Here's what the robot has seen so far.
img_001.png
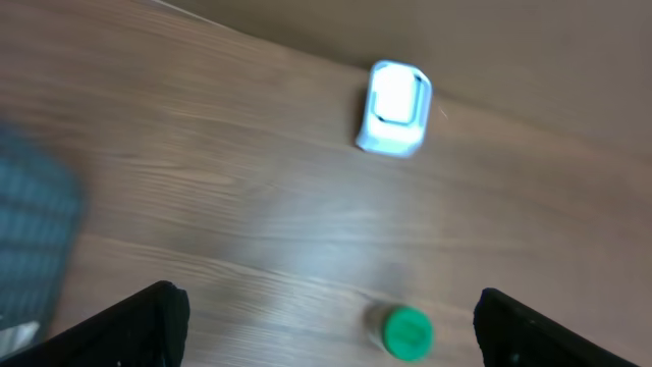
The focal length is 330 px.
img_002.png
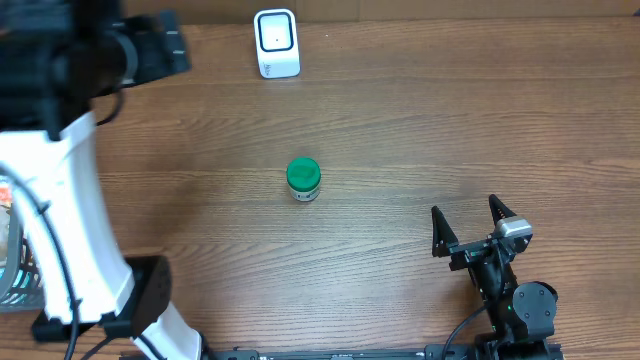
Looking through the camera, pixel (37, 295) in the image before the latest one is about 0.366 meters away.
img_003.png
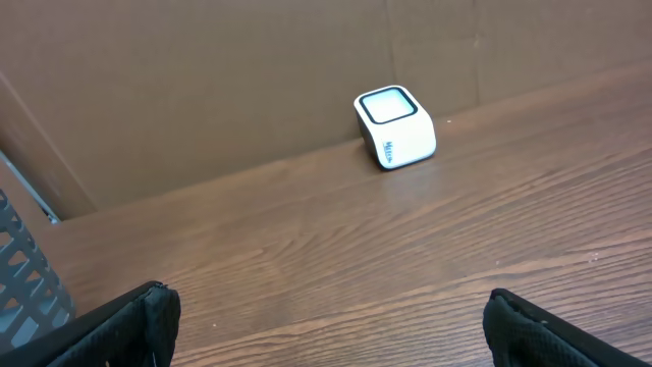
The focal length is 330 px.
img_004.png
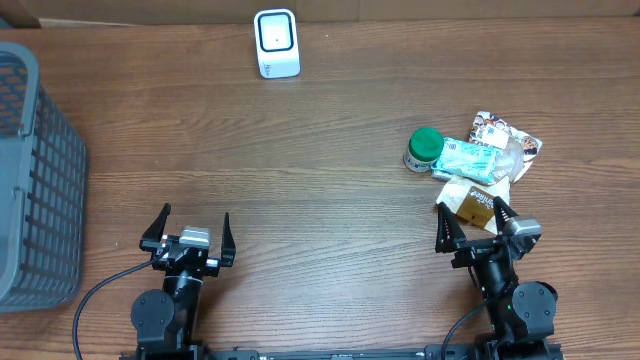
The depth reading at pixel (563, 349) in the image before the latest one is 0.066 meters.
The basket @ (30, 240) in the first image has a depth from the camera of 0.330 meters.
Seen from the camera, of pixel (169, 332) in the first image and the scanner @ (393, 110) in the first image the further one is the scanner @ (393, 110) in the first image.
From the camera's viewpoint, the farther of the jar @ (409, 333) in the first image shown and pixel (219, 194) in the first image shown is pixel (219, 194) in the first image shown.
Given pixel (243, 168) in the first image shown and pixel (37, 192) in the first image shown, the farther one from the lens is pixel (243, 168) in the first image shown.
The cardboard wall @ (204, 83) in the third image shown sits 0.577 meters from the camera.
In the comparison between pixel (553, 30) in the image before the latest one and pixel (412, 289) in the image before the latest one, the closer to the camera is pixel (412, 289) in the image before the latest one.
